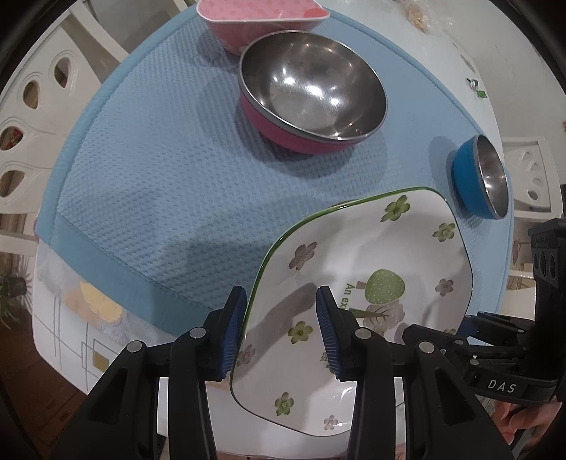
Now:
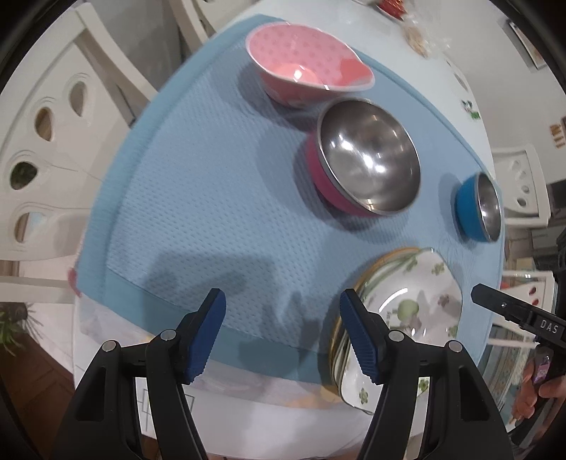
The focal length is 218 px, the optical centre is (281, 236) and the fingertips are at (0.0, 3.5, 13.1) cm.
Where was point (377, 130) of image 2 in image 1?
[329, 61]
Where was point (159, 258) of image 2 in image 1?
[96, 200]
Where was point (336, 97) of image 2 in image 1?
[275, 30]
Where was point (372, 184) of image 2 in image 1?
[325, 117]
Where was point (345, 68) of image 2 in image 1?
[305, 14]
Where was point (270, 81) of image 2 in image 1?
[216, 30]
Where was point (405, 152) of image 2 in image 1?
[364, 81]
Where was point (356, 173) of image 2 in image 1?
[305, 107]
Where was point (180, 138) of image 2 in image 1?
[131, 92]
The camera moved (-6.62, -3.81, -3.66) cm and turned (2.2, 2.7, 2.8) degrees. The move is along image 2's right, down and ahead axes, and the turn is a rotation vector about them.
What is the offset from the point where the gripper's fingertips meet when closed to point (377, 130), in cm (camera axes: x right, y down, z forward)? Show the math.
Same point in image 1: (329, 61)
Lens distortion: too large to triangulate
Depth ≈ 19.0 cm
Right of the camera ≈ 9.8 cm
Down from the camera ≈ -10.9 cm
From the fingertips = (right, down, depth) - fingertips = (9.8, -10.9, 19.0) - (0.0, 3.5, 13.1) = (9.8, -14.4, 5.9) cm
Between the fingers? no
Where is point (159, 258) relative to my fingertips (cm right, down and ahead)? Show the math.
Same point in image 1: (96, 200)
Lens distortion: too large to triangulate
Depth ≈ 17.0 cm
Right of the camera ≈ -10.8 cm
Down from the camera ≈ 1.9 cm
From the fingertips = (right, down, depth) - fingertips = (-10.8, 1.9, 17.0) - (0.0, 3.5, 13.1) = (-10.8, -1.6, 3.9) cm
Between the fingers? no
